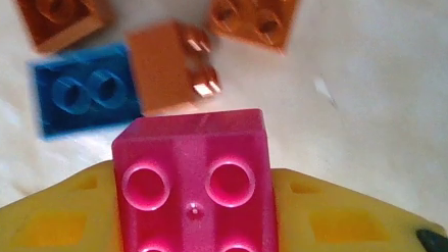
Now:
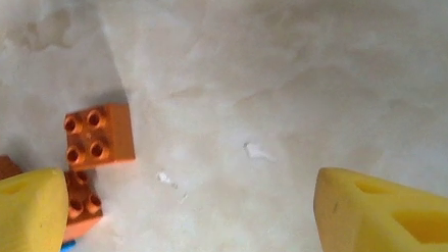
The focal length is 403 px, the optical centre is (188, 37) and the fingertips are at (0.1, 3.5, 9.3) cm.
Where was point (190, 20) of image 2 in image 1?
out of view
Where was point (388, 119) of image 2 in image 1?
out of view
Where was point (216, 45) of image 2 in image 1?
out of view
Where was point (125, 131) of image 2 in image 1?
[295, 11]
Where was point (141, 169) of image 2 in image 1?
[291, 64]
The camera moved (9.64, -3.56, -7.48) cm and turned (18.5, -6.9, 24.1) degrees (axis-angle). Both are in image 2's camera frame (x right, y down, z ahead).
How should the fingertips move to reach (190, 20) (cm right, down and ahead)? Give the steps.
Match in image 1: out of view, so can't triangulate
Estimated depth ≈ 22.8 cm
Right of the camera = (x − centre x) × depth ÷ focal length = (190 − 188) × 22.8 ÷ 403 = 0.1 cm
Down from the camera = (y − centre y) × depth ÷ focal length = (20 − 37) × 22.8 ÷ 403 = -1.0 cm
Offset = (right, down, depth) − fingertips = (0.1, -1.0, 22.8) − (0.1, 3.5, 9.3) = (0.0, -4.5, 13.5) cm
Between the fingers? no
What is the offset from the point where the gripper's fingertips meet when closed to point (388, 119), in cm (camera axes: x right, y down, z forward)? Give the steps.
Match in image 1: out of view, so can't triangulate
Estimated depth ≈ 17.6 cm
Right of the camera = (x − centre x) × depth ÷ focal length = (388 − 188) × 17.6 ÷ 403 = 8.7 cm
Down from the camera = (y − centre y) × depth ÷ focal length = (119 − 37) × 17.6 ÷ 403 = 3.6 cm
Offset = (right, down, depth) − fingertips = (8.7, 3.6, 17.6) − (0.1, 3.5, 9.3) = (8.6, 0.1, 8.3) cm
Between the fingers? no
